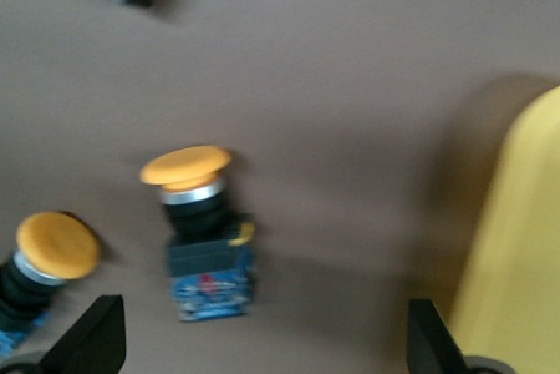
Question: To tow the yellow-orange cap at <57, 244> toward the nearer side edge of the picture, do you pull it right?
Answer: No

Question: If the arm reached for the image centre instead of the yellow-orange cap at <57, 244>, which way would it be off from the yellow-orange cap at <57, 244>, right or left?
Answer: Right

